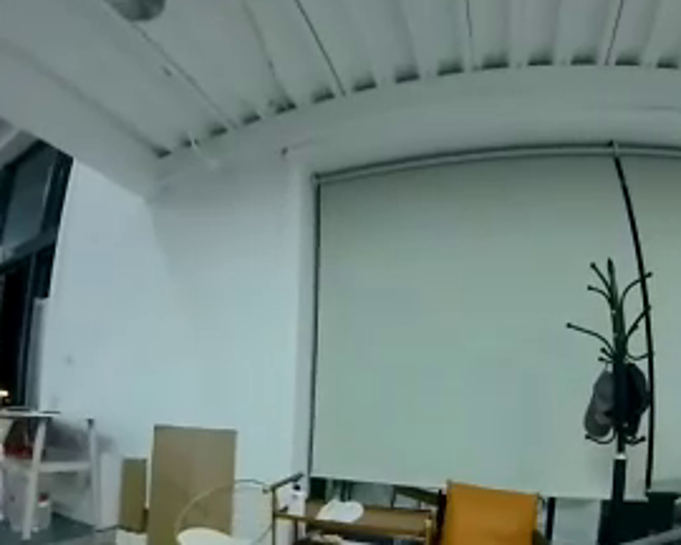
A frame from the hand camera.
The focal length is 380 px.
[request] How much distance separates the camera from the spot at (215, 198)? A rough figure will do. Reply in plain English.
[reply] It's 2.6 m away.
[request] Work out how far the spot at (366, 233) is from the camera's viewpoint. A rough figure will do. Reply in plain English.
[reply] 2.4 m.
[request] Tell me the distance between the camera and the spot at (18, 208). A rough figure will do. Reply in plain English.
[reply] Maybe 4.2 m.
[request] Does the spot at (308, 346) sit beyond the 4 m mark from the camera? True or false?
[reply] False
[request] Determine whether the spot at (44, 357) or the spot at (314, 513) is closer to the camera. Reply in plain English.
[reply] Going with the spot at (314, 513).
